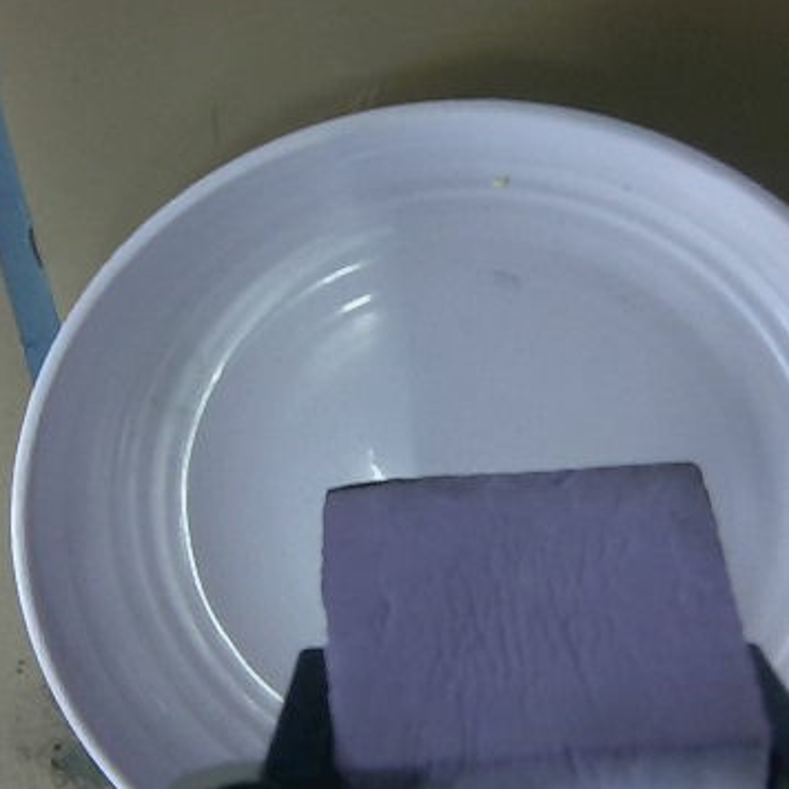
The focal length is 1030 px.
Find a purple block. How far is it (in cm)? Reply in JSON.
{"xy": [521, 617], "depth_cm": 13.0}
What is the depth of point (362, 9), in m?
0.212
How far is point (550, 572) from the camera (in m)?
0.134
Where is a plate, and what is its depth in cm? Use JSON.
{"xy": [437, 287], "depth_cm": 22.3}
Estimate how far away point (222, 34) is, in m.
0.215
